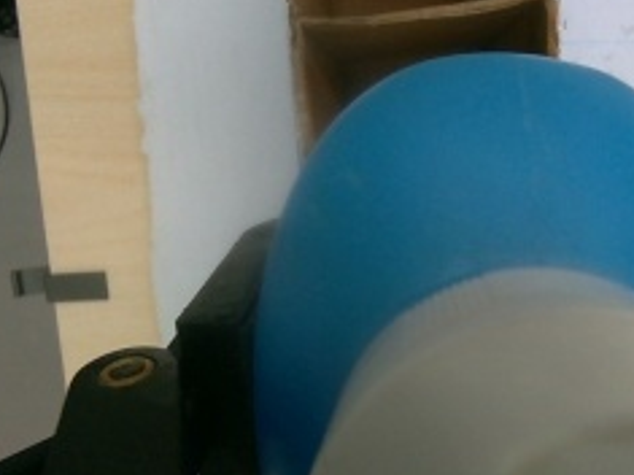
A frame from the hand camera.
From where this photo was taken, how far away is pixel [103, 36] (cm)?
41.9 cm

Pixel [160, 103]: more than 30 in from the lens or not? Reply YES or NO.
NO

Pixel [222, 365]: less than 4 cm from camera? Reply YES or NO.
NO

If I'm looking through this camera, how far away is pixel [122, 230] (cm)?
44.3 cm

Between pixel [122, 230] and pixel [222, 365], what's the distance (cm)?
37.1 cm

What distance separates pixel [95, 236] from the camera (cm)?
44.8 cm

